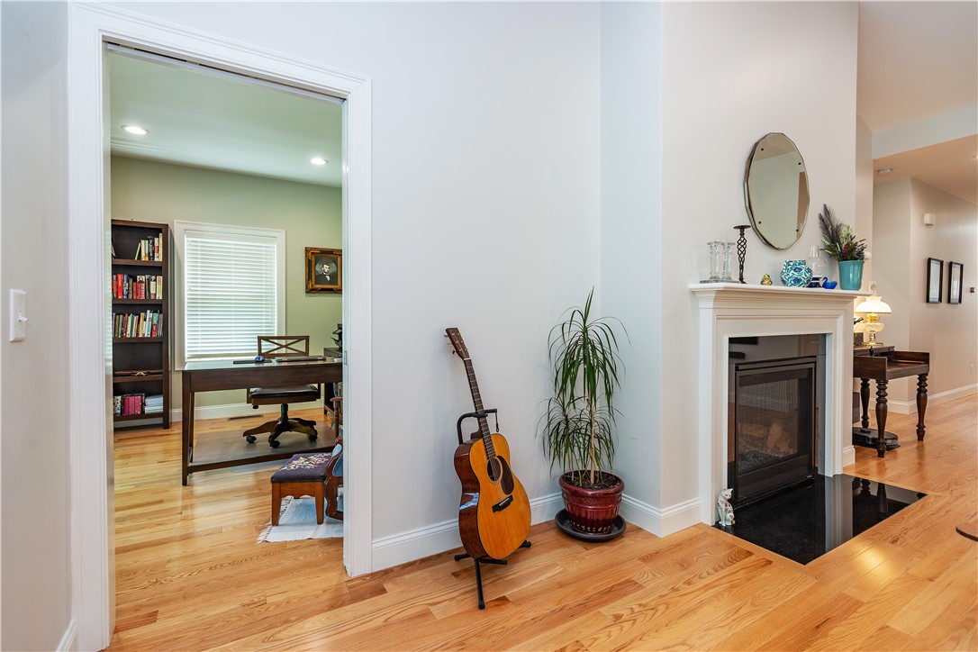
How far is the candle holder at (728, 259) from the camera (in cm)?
233.1
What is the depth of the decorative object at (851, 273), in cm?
300.9
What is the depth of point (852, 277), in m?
2.935
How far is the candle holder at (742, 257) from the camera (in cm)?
240.2
